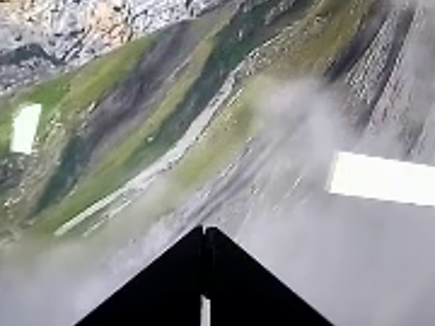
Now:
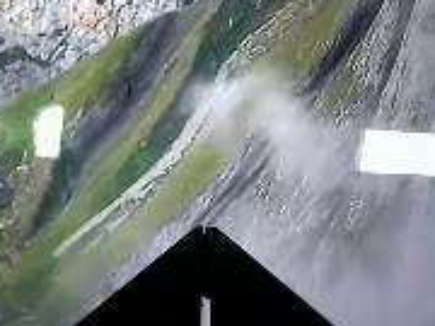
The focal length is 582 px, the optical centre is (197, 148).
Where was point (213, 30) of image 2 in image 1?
[224, 40]
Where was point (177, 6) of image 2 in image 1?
[191, 17]
